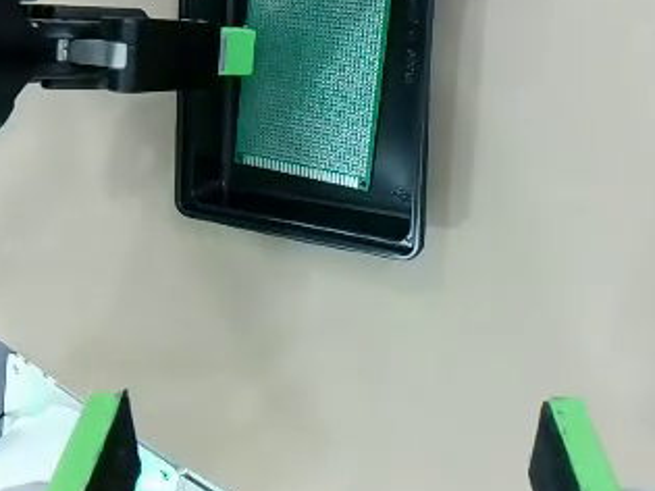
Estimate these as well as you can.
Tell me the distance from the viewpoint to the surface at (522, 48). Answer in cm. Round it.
In camera coordinates, the surface at (522, 48) has a depth of 32 cm.
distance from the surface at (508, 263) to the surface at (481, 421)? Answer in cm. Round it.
The distance separating the surface at (508, 263) and the surface at (481, 421) is roughly 8 cm.
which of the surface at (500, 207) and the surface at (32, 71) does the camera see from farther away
Comparing the surface at (32, 71) and the surface at (500, 207), the more distant object is the surface at (500, 207).
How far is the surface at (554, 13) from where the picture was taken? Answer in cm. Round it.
The surface at (554, 13) appears at a camera distance of 31 cm.
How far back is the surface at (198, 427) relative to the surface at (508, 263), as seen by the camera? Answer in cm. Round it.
From the camera, the surface at (198, 427) is more distant than the surface at (508, 263) by 11 cm.
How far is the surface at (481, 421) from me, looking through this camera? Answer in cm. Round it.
The camera sees the surface at (481, 421) at a depth of 37 cm.
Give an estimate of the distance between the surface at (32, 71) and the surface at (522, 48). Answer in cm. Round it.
The segment joining the surface at (32, 71) and the surface at (522, 48) has a length of 21 cm.
